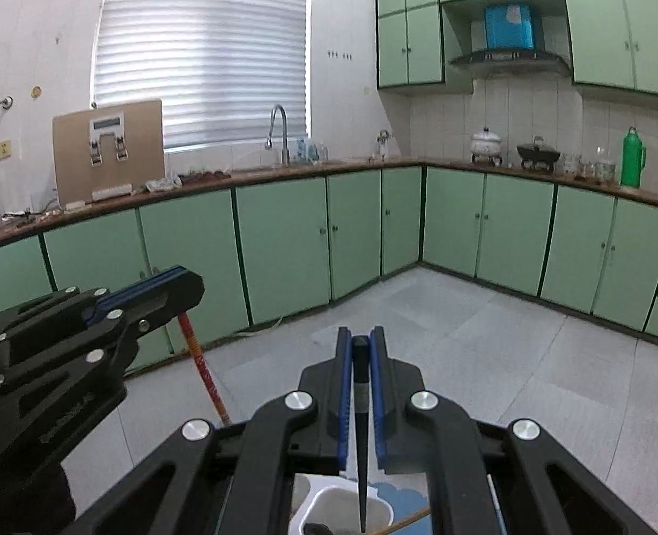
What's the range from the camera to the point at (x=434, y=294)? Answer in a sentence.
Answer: The estimated depth of the point at (x=434, y=294) from the camera is 198.5 cm.
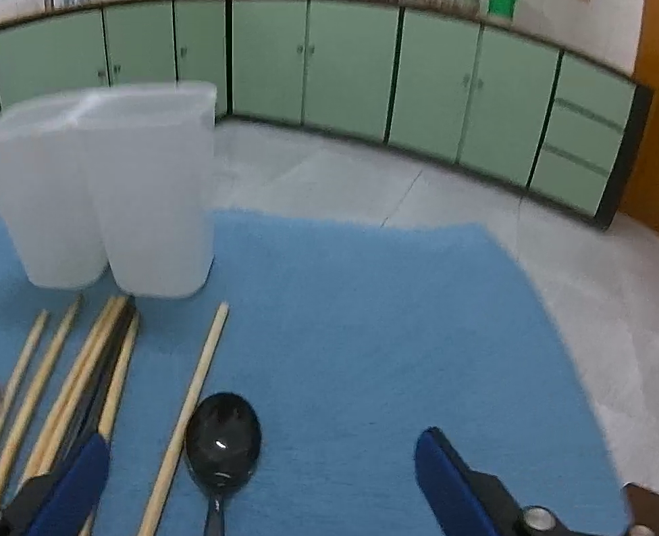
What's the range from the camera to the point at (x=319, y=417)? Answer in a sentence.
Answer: The estimated depth of the point at (x=319, y=417) from the camera is 20.2 cm.
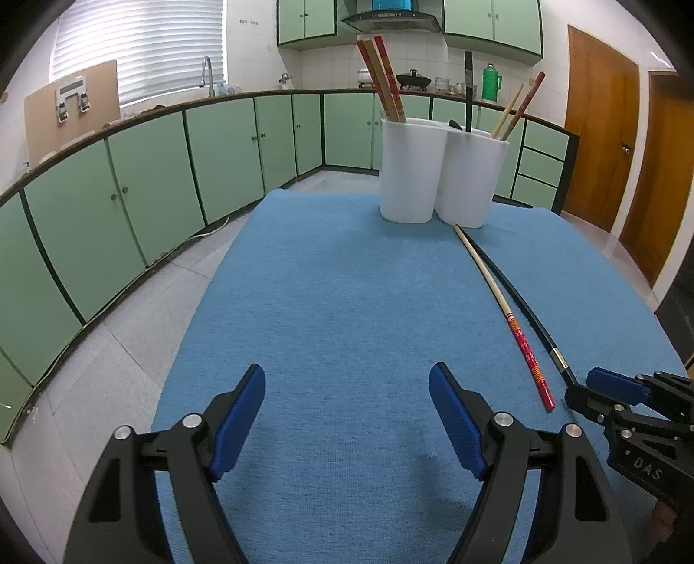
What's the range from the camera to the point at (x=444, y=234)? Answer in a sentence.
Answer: The estimated depth of the point at (x=444, y=234) from the camera is 29.4 cm.
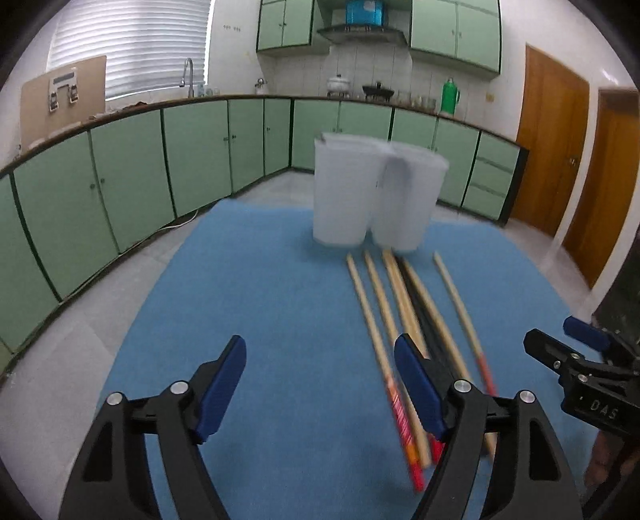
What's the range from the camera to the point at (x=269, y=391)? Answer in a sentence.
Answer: The estimated depth of the point at (x=269, y=391) from the camera is 15.2 cm.
